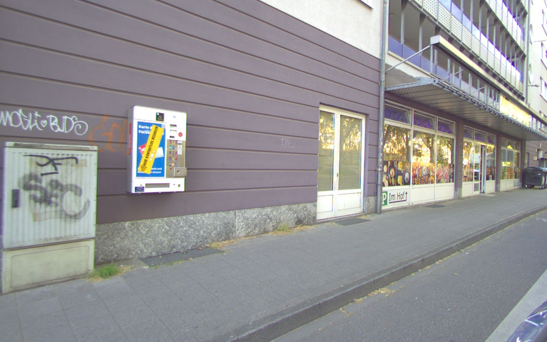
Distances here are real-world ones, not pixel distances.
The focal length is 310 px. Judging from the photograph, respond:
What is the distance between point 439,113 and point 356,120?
5131mm

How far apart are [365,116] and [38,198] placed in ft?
22.2

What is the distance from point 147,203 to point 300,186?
2973 millimetres

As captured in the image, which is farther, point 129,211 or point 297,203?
point 297,203

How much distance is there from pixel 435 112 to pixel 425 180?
2323mm

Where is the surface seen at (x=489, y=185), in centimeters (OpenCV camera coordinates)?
(1078, 71, 1545)

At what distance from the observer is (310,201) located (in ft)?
21.0

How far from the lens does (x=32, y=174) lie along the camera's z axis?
3.13 m

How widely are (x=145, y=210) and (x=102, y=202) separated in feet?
1.71

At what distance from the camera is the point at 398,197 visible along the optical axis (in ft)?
30.1

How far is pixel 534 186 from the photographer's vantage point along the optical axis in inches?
811

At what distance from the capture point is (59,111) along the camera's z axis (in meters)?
3.55

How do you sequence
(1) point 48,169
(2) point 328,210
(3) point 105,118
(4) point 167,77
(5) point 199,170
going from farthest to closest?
(2) point 328,210 > (5) point 199,170 > (4) point 167,77 > (3) point 105,118 > (1) point 48,169

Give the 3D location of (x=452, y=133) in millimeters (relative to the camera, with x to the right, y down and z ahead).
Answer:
(6920, -1399, 11939)

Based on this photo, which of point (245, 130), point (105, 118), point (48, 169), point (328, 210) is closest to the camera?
point (48, 169)

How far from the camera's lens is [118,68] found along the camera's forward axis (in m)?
3.93

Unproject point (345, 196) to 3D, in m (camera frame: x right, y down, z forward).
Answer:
(1.70, 0.57, 7.43)

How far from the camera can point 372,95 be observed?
7.85 metres

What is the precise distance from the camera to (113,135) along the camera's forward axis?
3910mm

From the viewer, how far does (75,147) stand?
11.0 ft

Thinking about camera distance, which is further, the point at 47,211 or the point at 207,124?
the point at 207,124

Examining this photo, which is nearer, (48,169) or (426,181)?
(48,169)

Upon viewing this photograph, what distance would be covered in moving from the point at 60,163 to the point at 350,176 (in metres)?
5.89
